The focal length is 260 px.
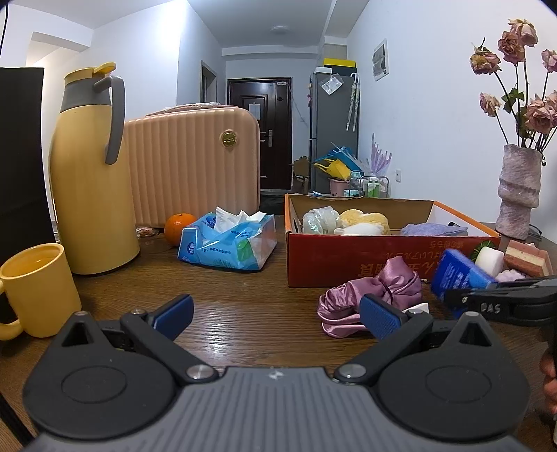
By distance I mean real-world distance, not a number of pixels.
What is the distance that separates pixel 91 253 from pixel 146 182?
195 millimetres

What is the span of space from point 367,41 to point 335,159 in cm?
140.2

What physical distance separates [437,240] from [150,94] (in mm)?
2928

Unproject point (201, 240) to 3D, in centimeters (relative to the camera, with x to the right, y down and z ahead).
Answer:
(-10.8, 1.2, 36.3)

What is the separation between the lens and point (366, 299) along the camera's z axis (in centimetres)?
12.4

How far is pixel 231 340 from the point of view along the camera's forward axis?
0.737ft

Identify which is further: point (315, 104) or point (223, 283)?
point (315, 104)

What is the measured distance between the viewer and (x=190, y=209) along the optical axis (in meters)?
0.474

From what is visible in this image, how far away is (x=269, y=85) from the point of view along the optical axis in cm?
414.5

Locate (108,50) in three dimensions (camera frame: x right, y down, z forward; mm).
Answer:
(-2035, -2183, 2048)

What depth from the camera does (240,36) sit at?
3.276 m

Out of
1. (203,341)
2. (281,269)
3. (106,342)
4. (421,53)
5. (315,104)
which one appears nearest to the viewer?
(106,342)

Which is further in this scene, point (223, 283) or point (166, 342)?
point (223, 283)

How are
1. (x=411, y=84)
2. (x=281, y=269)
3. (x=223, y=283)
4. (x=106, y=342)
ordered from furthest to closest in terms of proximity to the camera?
(x=411, y=84) > (x=281, y=269) > (x=223, y=283) > (x=106, y=342)

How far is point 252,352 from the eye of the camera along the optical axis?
0.211 m

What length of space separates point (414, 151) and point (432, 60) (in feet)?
2.078

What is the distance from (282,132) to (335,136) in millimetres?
1818

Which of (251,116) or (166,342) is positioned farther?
(251,116)

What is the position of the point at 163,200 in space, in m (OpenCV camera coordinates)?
(-0.219, -0.061, 0.467)

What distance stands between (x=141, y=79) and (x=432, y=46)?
8.944 feet

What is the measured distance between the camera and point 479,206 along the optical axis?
0.875m

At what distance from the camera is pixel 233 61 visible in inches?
155.88

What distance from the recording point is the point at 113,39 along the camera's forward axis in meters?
2.003
